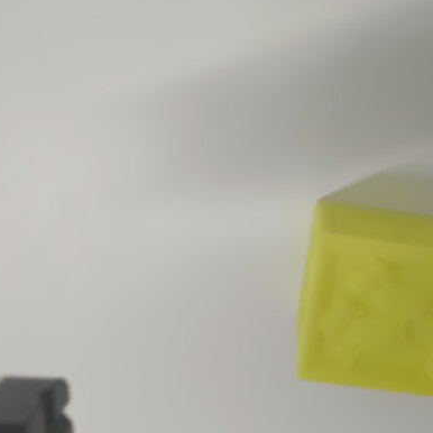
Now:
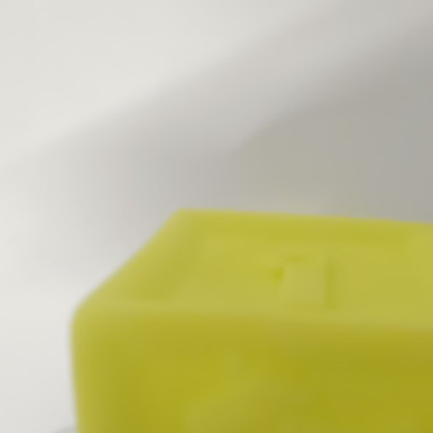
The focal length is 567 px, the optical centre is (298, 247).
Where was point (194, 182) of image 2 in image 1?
[303, 205]
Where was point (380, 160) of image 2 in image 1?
[430, 203]
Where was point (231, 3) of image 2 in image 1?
[346, 93]
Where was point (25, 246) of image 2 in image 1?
[181, 237]
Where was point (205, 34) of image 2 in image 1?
[326, 110]
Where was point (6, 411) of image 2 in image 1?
[146, 350]
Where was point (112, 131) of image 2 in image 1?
[254, 167]
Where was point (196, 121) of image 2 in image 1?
[311, 166]
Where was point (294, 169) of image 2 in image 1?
[372, 203]
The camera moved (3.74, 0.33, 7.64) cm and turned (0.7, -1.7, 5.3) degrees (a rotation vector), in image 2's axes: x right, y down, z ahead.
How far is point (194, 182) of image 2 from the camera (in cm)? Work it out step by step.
Match in image 1: (303, 205)
Lens distortion: small
With the camera's turn undone = (303, 205) rotated by (-0.7, 1.7, -5.3) degrees = (316, 211)
Disparity in x = 316 - 194 = 122 px
Pixels from centre = 316 - 298 = 18 px
Depth = (focal length * move right - pixels from centre * move ahead) / disparity = (567 * 3.74 - 18 * 7.64) / 122 = (2120.58 - 137.52) / 122 = 1983.06 / 122 = 16.3 cm
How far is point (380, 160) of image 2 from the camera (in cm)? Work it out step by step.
Match in image 1: (430, 203)
Lens distortion: small
With the camera's turn undone = (430, 203) rotated by (-0.7, 1.7, -5.3) degrees = (443, 197)
Disparity in x = 443 - 380 = 63 px
Pixels from centre = 443 - 298 = 145 px
Depth = (focal length * move right - pixels from centre * move ahead) / disparity = (567 * 3.74 - 145 * 7.64) / 63 = (2120.58 - 1107.8) / 63 = 1012.78 / 63 = 16.1 cm
